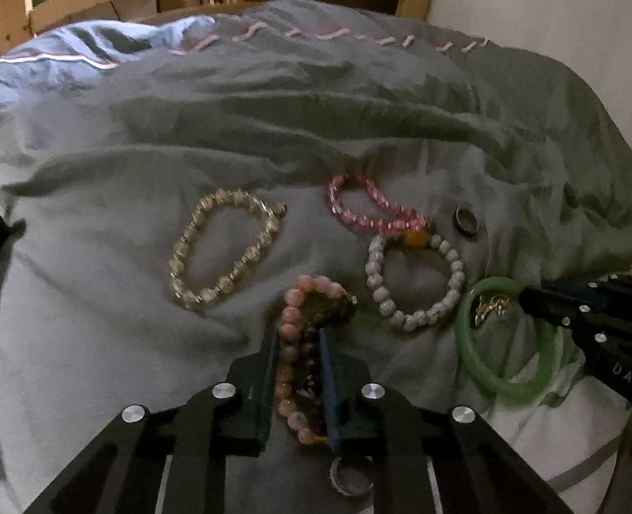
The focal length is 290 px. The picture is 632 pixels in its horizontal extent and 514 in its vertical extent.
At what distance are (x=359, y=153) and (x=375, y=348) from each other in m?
0.14

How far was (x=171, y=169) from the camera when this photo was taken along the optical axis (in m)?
0.16

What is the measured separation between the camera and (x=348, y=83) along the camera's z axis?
0.24 m

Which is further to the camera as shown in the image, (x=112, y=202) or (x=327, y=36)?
(x=327, y=36)

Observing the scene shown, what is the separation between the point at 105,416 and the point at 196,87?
24.2 cm

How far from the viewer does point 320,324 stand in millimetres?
129

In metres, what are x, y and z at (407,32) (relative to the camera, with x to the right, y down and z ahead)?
(0.177, -0.423, 0.414)

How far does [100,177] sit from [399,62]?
36.8 centimetres

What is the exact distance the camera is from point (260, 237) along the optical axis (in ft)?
0.50

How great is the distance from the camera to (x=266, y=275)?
14.3 centimetres

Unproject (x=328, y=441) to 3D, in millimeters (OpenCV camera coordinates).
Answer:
(6, 73, 101)

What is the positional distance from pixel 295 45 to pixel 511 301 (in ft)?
1.11

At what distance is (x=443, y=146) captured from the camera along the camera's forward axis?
0.722 ft

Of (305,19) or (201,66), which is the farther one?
(305,19)

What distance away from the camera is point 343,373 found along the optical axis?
89 millimetres

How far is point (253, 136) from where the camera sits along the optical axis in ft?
0.61

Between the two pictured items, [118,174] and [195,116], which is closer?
[118,174]
